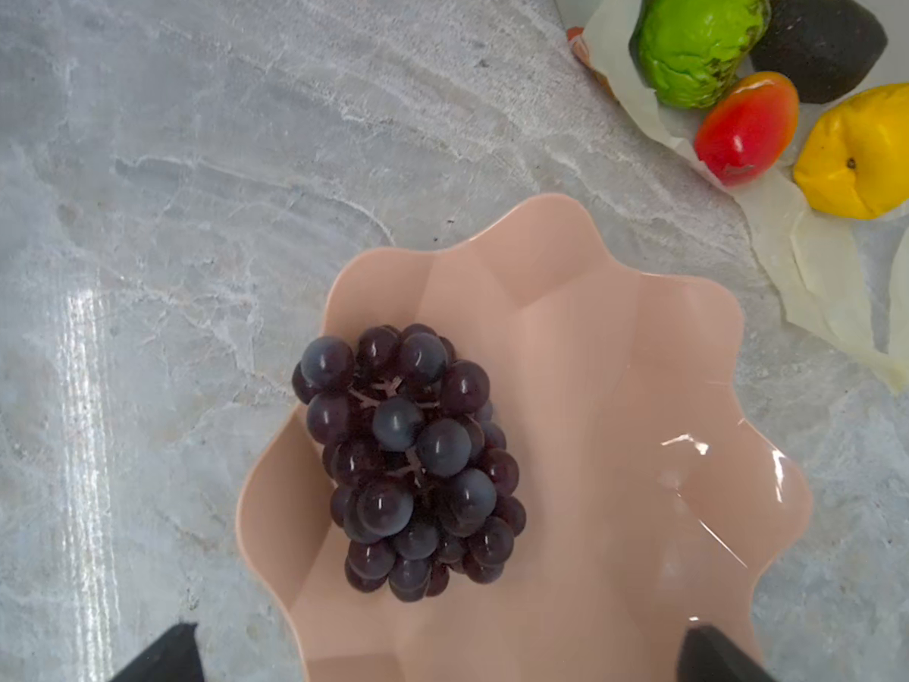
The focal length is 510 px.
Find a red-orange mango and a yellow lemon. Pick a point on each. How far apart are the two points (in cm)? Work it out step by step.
Red-orange mango: pixel (746, 127), depth ~ 30.2 cm
Yellow lemon: pixel (872, 149), depth ~ 31.3 cm
Difference across the image ~ 8.4 cm
Depth difference = 31.3 - 30.2 = 1.1 cm
Total distance = sqrt(difference across the image**2 + depth difference**2) = sqrt(8.4**2 + 1.1**2) = 8.5 cm
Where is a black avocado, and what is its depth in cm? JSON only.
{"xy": [818, 47], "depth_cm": 32.8}
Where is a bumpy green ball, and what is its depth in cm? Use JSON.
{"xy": [700, 32], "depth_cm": 28.8}
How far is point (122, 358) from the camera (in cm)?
24.3
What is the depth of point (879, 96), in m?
0.316
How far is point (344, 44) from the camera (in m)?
0.294
